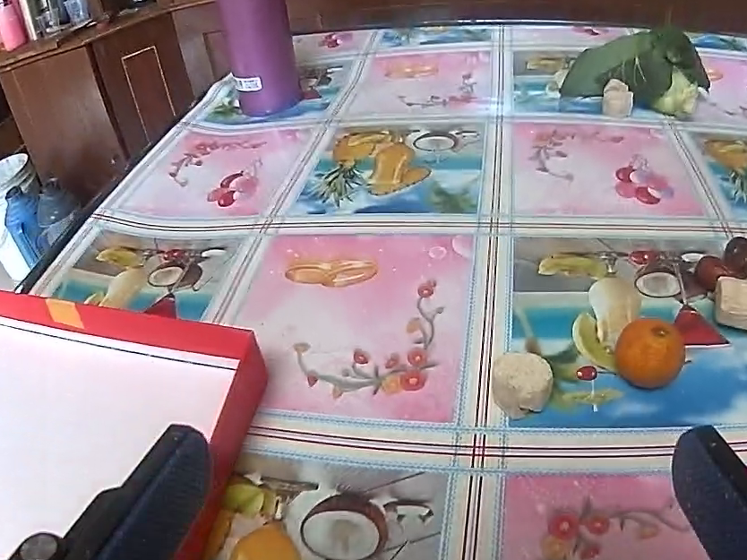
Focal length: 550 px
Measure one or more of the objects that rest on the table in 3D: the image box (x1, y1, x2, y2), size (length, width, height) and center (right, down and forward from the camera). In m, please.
orange fruit: [614, 317, 686, 389], [0.027, 0.023, 0.026], [0.115, 0.035, 0.213] m
beige tofu cube: [490, 352, 554, 419], [0.024, 0.023, 0.016], [0.062, 0.045, 0.221] m

